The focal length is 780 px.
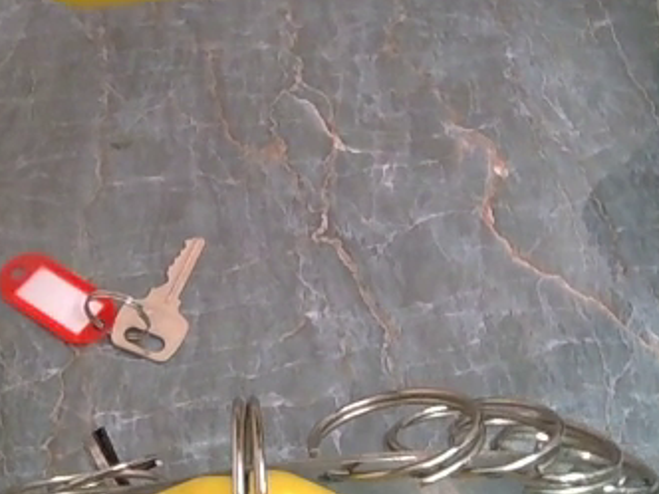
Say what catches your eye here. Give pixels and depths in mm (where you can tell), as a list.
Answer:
- keyring (479, 447)
- red tag (52, 298): 268 mm

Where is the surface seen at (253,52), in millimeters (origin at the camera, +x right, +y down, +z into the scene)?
(-35, -89, 355)

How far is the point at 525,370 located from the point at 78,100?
0.21 metres

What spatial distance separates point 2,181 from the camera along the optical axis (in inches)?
11.67

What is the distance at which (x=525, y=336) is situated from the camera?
28.3 centimetres

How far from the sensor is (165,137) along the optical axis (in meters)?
0.32

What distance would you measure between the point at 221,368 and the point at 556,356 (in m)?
0.12

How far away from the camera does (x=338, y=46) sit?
0.36 meters

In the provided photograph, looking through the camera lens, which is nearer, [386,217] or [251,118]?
[386,217]

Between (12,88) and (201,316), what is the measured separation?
5.62 inches

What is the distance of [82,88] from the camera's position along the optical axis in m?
0.33

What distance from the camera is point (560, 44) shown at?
14.93 inches

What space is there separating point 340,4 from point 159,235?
16.1 cm

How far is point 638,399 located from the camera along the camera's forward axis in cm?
27.4

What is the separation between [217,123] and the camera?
326 millimetres

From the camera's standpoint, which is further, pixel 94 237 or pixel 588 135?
pixel 588 135

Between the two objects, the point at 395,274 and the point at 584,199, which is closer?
the point at 395,274

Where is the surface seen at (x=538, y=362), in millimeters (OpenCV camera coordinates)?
(70, 39, 278)
